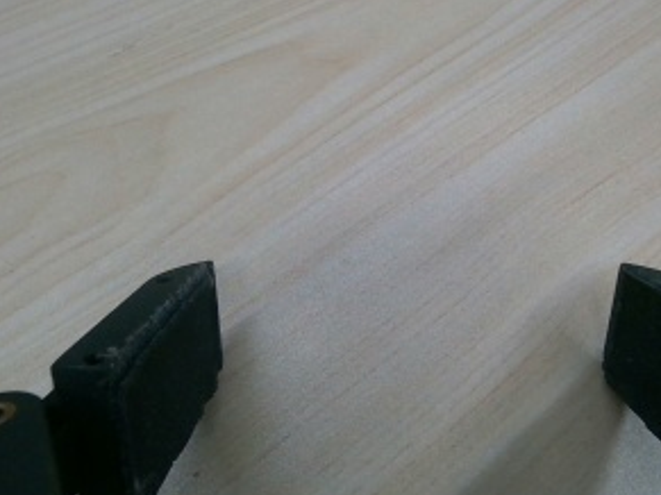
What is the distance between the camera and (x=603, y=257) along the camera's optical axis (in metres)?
0.116

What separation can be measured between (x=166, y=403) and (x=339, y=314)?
0.161 ft

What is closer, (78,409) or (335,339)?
(78,409)

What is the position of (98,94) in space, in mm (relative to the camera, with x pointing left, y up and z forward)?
(68, 45, 151)

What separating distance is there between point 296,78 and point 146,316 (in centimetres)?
9.8

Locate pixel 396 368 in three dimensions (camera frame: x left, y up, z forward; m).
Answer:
(-0.015, -0.027, 0.108)

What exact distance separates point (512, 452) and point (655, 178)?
83mm

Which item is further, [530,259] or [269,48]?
[269,48]

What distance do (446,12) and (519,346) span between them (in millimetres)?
111

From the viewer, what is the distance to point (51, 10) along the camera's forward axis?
6.70 inches

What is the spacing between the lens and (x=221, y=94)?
0.148 metres

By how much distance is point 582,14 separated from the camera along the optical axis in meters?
0.155

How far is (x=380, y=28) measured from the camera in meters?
0.157

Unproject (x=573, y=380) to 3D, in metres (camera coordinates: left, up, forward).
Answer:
(-0.053, -0.029, 0.103)

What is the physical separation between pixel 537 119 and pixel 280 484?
0.115 meters

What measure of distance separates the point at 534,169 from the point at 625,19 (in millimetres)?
71

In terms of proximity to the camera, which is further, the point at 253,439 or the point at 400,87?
the point at 400,87

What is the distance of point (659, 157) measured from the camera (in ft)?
0.419

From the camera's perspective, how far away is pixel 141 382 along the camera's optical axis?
6.7 centimetres

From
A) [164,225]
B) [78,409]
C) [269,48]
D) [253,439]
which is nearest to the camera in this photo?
[78,409]

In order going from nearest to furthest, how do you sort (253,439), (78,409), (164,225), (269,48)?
1. (78,409)
2. (253,439)
3. (164,225)
4. (269,48)

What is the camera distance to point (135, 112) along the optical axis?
14.7 centimetres

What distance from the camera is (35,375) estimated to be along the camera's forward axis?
0.371ft
